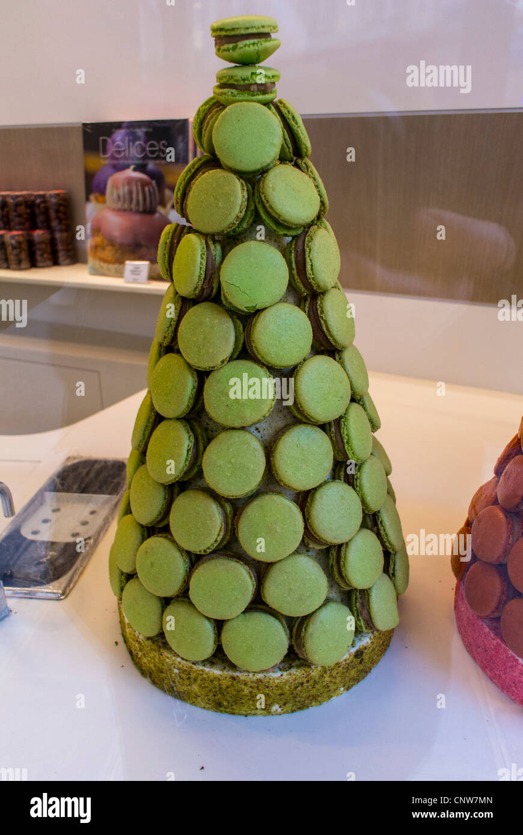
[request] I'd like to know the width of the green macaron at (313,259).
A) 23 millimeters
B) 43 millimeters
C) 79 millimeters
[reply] B
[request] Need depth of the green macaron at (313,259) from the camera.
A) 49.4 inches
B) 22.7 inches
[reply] B
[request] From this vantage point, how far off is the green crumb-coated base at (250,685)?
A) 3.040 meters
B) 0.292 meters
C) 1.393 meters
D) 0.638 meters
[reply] D
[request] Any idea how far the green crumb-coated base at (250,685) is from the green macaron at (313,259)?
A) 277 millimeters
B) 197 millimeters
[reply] A
